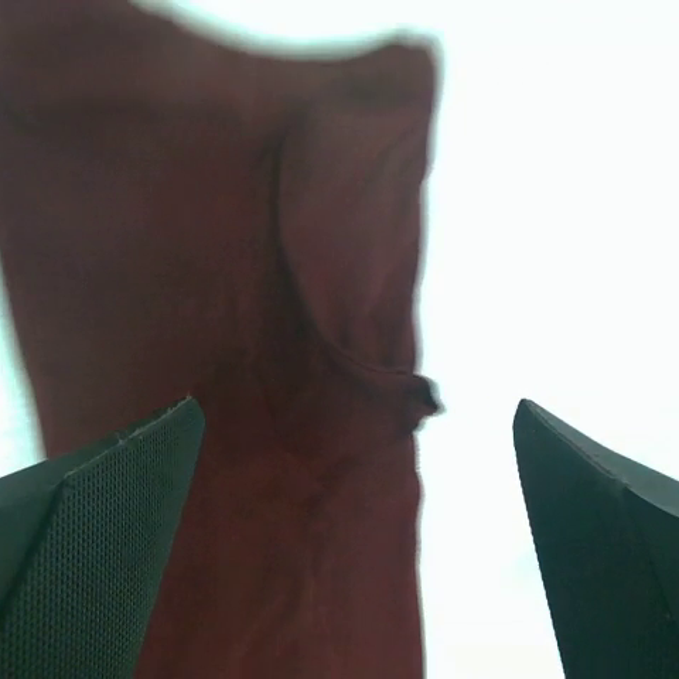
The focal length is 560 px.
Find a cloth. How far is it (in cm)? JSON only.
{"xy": [222, 283], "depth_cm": 25.7}
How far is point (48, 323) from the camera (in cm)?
22.5
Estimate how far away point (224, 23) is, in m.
0.24
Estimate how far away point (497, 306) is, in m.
0.36
